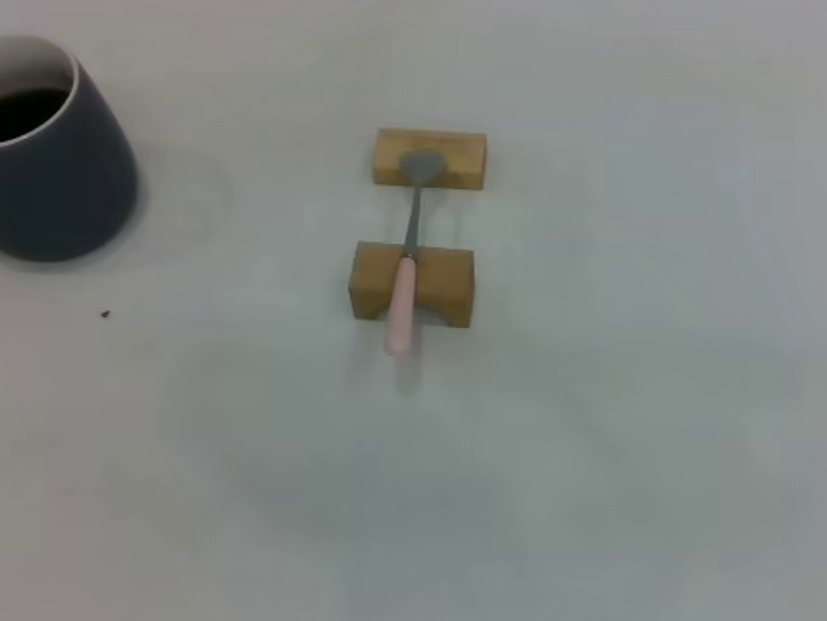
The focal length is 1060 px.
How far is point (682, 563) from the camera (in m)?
0.487
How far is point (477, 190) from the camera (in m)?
0.593
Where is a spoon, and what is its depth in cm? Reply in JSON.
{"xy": [402, 307], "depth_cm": 51.1}
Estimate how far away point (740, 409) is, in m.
0.528
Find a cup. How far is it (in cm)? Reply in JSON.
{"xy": [39, 176], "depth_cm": 50.6}
